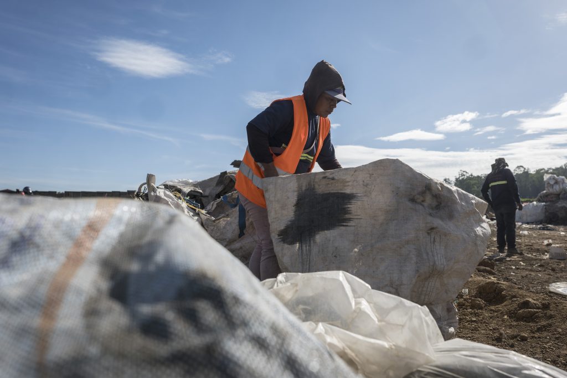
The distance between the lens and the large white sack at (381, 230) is 348.5 cm.
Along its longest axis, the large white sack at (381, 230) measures 134.0 cm.
